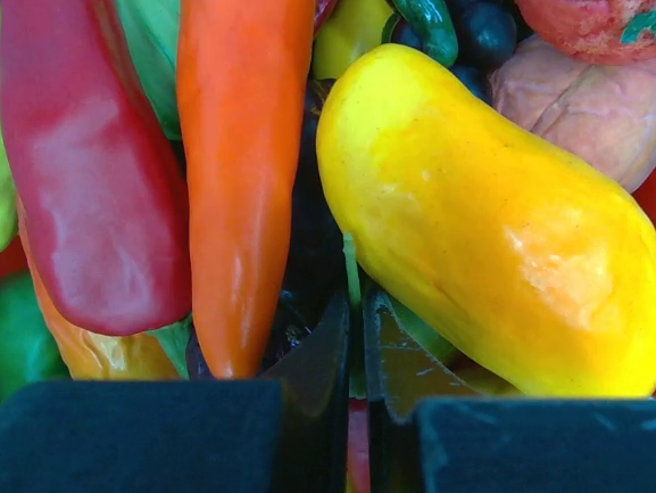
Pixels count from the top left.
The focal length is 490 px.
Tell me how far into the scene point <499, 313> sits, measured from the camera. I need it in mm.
114 mm

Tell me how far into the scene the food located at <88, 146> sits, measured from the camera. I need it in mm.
133 mm

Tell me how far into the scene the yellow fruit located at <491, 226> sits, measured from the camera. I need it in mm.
112 mm

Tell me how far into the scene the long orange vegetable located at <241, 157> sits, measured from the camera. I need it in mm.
129 mm

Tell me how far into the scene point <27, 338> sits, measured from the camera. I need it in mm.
194 mm

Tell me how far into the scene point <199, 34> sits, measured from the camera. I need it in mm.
135 mm

